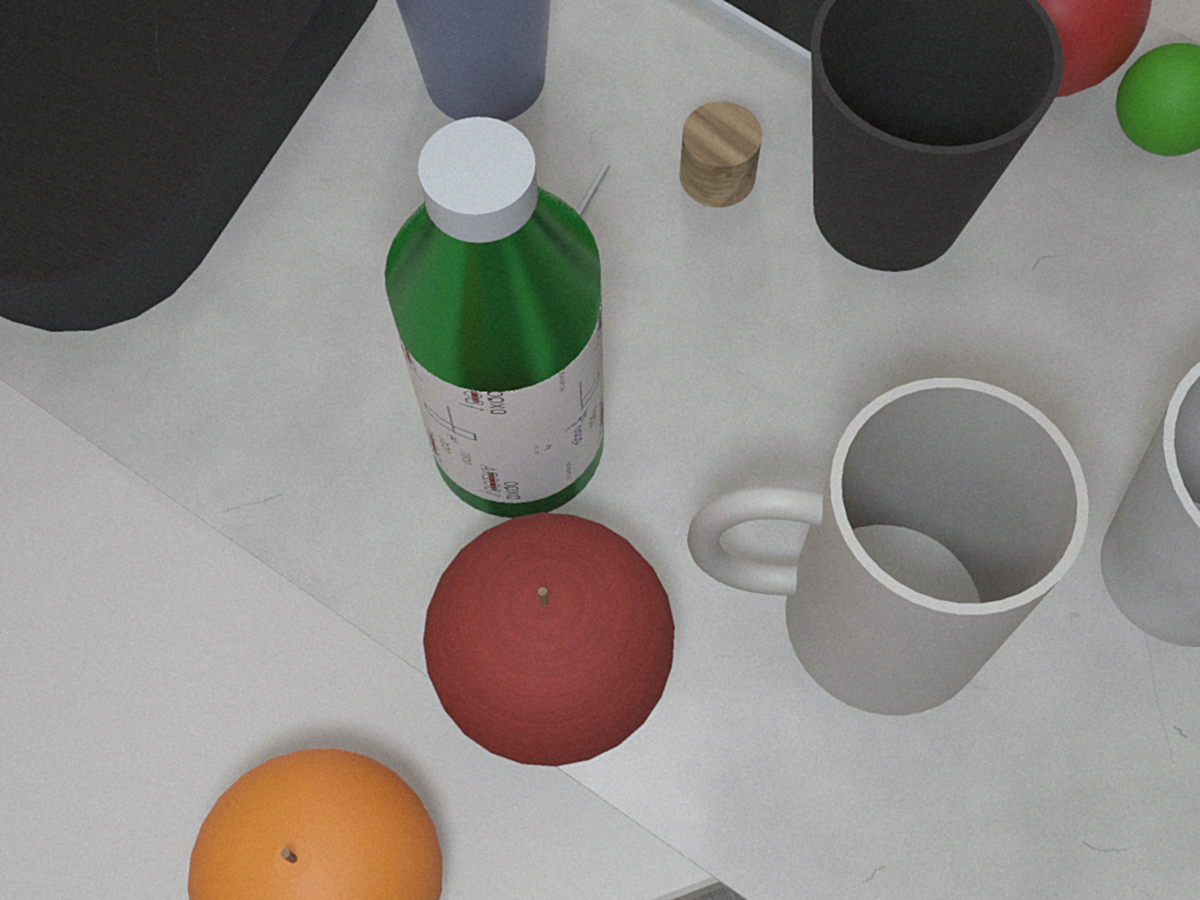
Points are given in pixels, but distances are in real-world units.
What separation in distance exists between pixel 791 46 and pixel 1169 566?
0.267m

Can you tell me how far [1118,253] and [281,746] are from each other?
1.182 ft

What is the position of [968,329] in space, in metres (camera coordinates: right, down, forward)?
(0.139, -0.045, 0.530)

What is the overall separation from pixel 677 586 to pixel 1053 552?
0.138m

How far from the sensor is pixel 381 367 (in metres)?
0.526

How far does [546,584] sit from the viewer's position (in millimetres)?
414

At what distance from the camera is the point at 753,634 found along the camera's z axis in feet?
1.582

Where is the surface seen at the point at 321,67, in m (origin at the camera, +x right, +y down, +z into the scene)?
(-0.113, -0.156, 0.573)

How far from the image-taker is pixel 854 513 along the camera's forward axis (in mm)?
477

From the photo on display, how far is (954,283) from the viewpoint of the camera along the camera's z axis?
21.19 inches

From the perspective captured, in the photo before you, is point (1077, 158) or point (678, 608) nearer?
point (678, 608)

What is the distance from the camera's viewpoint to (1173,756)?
0.464 metres

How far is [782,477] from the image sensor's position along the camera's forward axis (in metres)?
0.506

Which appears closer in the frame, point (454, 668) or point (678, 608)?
point (454, 668)

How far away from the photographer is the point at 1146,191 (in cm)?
55.4

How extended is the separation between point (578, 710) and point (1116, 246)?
29.0 centimetres
